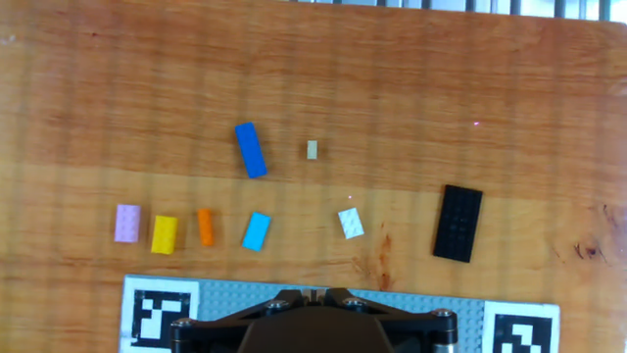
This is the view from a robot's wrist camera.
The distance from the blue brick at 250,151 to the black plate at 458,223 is 19.4 cm.
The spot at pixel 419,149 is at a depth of 39.7 cm.
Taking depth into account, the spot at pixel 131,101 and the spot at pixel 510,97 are 34.2 cm apart.
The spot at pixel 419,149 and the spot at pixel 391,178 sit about 3.7 cm from each other.
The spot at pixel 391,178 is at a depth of 39.8 cm.
